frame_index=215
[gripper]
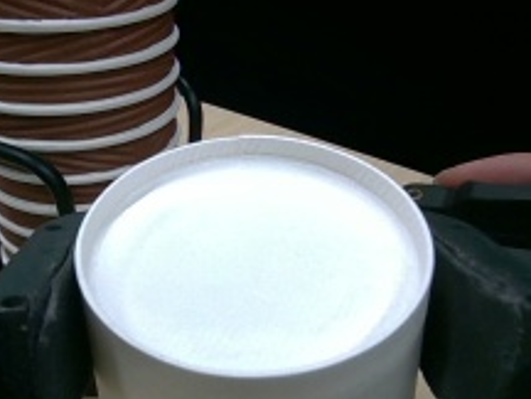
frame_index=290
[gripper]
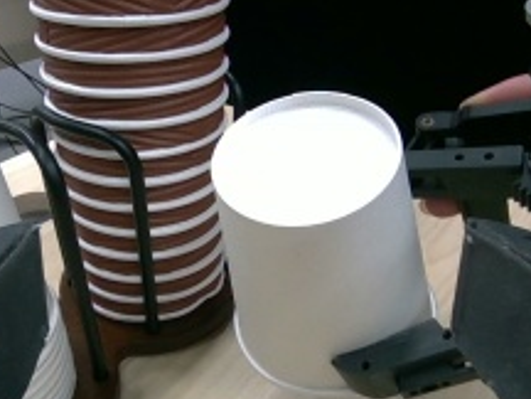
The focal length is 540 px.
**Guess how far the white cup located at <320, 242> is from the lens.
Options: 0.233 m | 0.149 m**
0.149 m

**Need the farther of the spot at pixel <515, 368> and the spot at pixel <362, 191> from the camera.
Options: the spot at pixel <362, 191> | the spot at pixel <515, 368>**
the spot at pixel <362, 191>

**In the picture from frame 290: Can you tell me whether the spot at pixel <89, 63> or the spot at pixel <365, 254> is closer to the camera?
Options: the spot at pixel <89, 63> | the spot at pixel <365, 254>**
the spot at pixel <365, 254>

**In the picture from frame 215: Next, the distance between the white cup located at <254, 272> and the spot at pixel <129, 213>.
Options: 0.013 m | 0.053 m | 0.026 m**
0.026 m

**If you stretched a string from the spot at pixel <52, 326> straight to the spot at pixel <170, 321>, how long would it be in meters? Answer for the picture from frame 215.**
0.017 m.

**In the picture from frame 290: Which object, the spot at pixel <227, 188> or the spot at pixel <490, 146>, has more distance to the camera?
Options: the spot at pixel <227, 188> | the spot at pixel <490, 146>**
the spot at pixel <490, 146>

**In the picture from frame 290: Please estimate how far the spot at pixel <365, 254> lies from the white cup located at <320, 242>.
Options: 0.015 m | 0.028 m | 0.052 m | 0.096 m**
0.015 m

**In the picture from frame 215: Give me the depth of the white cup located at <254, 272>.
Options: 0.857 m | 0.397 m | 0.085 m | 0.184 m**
0.085 m

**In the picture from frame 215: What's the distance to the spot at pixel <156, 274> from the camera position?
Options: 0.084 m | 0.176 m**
0.084 m

